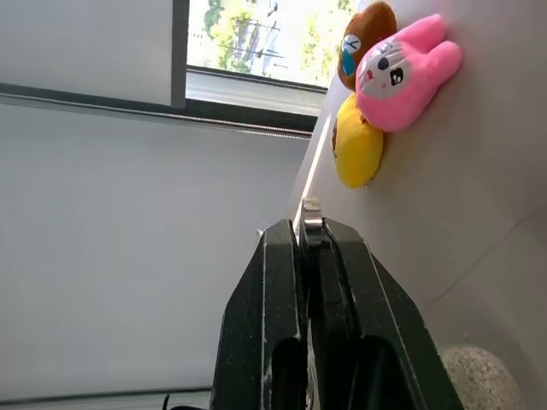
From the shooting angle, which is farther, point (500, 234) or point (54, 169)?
point (54, 169)

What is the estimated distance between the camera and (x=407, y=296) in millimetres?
65

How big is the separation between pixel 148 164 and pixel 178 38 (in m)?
0.314

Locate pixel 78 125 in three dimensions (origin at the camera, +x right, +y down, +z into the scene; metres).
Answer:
(-0.449, -0.185, 0.785)

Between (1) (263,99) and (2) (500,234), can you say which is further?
(1) (263,99)

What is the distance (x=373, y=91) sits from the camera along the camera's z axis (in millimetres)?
309

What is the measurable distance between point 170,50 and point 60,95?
0.926 ft

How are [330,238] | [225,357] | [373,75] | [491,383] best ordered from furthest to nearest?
1. [373,75]
2. [491,383]
3. [330,238]
4. [225,357]

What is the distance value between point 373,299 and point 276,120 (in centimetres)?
81.3

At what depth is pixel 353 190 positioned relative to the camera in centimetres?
42.5

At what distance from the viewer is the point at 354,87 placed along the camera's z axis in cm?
39.2

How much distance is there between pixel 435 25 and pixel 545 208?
185 millimetres

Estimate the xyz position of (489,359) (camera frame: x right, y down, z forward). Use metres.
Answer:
(0.141, 0.099, 0.213)

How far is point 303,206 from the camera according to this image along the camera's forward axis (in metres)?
0.097

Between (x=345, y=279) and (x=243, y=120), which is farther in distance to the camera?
(x=243, y=120)

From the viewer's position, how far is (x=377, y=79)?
0.999 ft

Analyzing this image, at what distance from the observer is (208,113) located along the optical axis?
2.598 ft

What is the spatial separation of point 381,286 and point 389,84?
27.6 centimetres

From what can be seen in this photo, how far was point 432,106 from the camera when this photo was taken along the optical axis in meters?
0.286

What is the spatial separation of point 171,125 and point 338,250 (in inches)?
31.69

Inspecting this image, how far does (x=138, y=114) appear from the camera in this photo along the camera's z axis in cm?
79.4

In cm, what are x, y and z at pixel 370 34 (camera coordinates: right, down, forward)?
(10.9, -18.4, 36.1)

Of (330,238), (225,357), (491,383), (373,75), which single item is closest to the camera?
(225,357)
